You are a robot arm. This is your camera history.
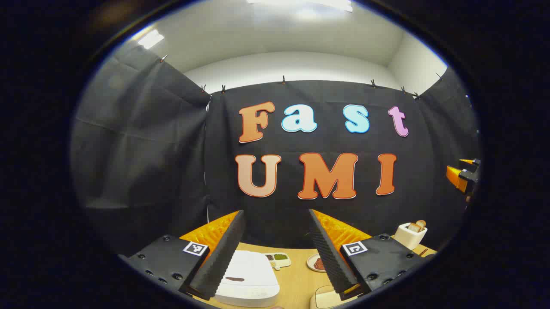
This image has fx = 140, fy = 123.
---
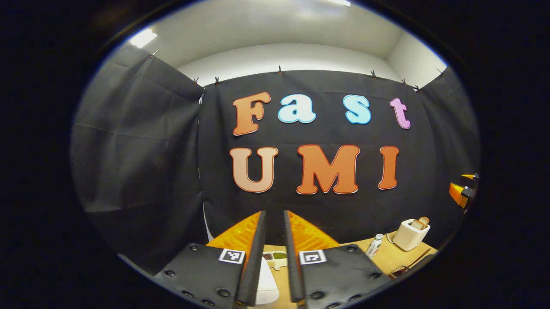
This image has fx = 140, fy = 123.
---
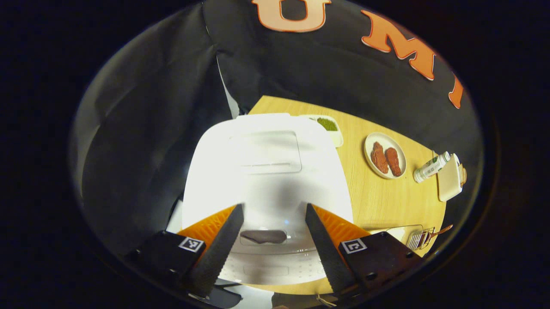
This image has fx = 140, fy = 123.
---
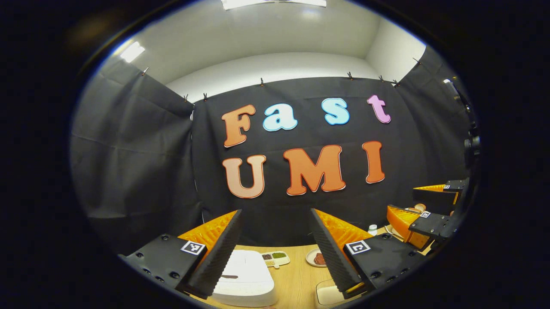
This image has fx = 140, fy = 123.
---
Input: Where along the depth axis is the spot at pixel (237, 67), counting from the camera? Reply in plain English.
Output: Its depth is about 1278 millimeters.
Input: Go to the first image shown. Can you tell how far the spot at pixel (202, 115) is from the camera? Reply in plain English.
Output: It's about 1008 millimeters away.
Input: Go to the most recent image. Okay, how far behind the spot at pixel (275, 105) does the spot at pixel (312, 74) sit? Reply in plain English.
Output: About 273 millimeters further away.
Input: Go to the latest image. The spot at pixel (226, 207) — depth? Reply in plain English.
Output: The camera is 875 millimeters from the spot at pixel (226, 207).
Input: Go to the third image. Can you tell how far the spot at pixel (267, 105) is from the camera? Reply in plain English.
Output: The spot at pixel (267, 105) sits about 568 millimeters away.
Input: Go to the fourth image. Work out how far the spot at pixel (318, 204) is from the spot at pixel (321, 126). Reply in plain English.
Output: Around 553 millimeters, point to point.
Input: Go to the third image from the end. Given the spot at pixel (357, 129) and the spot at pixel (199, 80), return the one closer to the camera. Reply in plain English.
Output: That's the spot at pixel (357, 129).
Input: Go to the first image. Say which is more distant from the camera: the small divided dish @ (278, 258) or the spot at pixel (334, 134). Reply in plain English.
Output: I'd go with the spot at pixel (334, 134).
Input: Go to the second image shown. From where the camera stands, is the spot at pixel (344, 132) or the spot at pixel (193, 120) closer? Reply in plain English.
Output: The nearer one is the spot at pixel (344, 132).
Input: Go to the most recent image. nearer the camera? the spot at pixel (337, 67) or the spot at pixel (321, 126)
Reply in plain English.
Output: The spot at pixel (321, 126) is closer to the camera.
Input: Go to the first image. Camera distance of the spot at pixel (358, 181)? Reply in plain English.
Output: Looks like 689 millimeters.
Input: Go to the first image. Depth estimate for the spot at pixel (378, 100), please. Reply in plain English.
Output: 747 millimeters, roughly.
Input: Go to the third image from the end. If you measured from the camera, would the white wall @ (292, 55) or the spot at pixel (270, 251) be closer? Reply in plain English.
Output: That's the spot at pixel (270, 251).
